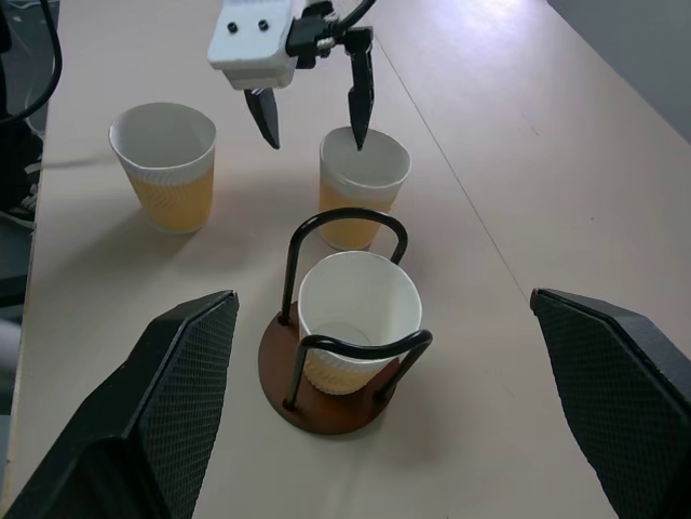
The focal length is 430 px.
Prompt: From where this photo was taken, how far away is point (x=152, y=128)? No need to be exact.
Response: About 32cm.

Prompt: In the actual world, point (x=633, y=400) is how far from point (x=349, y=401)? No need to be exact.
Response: It comes to 24cm.

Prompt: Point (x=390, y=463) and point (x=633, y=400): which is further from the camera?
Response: Point (x=390, y=463) is the farther one.

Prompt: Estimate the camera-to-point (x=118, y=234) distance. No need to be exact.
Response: Somewhere near 35cm.

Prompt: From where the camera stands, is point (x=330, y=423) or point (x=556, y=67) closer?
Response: It's point (x=330, y=423).

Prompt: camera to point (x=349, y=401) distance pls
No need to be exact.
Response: Looks like 29cm.

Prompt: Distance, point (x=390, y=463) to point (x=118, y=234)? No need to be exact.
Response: I get 28cm.

